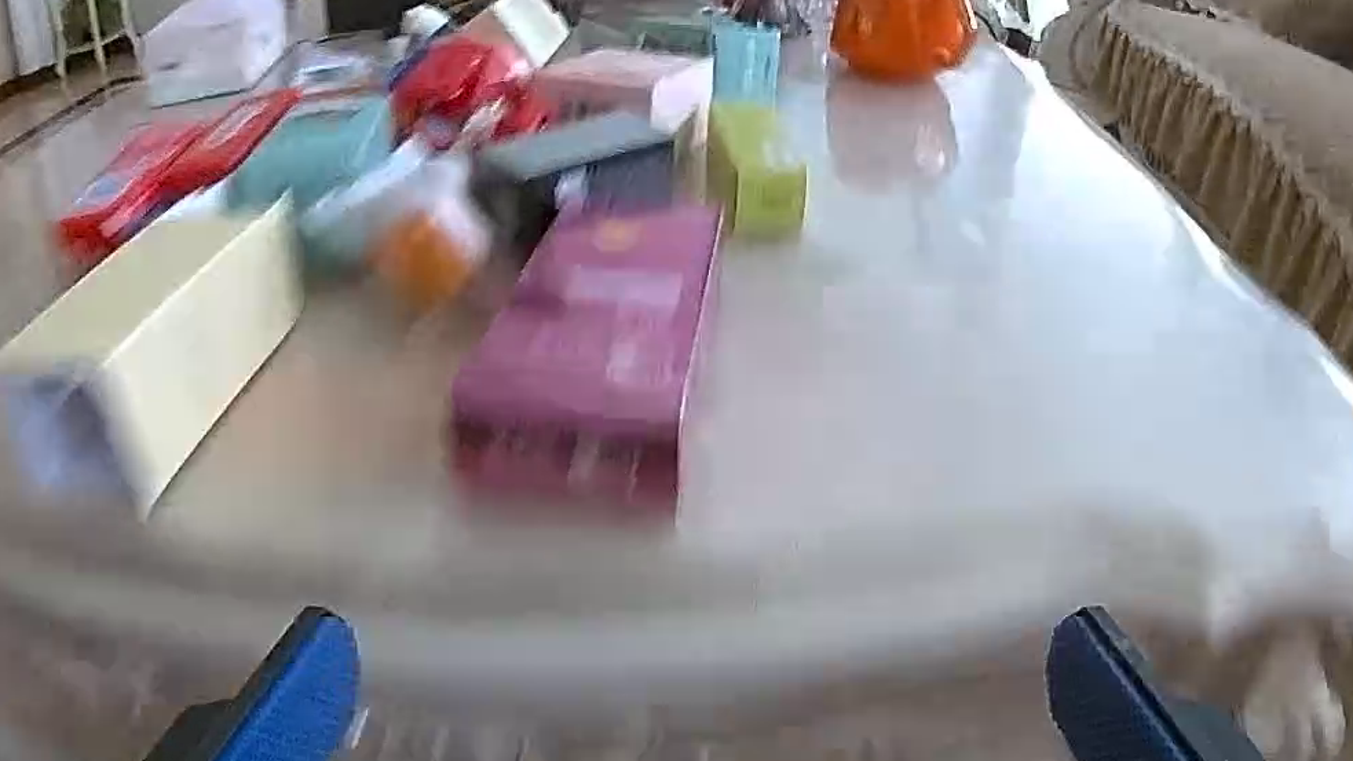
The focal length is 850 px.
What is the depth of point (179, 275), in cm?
20.2
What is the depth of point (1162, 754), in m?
0.08
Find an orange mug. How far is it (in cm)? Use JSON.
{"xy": [900, 14], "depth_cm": 52.6}
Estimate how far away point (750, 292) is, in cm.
30.2
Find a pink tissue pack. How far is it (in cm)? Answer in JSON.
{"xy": [571, 394], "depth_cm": 19.7}
